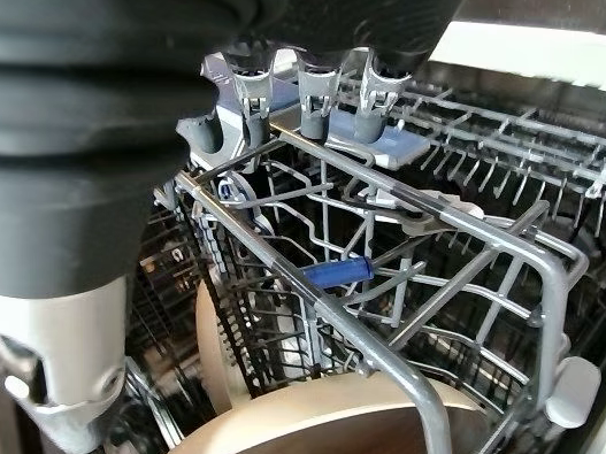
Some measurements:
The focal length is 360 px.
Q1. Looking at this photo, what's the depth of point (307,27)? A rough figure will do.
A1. 9 cm

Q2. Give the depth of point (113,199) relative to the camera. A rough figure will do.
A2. 6 cm

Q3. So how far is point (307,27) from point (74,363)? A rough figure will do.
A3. 10 cm

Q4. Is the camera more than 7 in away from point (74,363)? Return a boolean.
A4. False

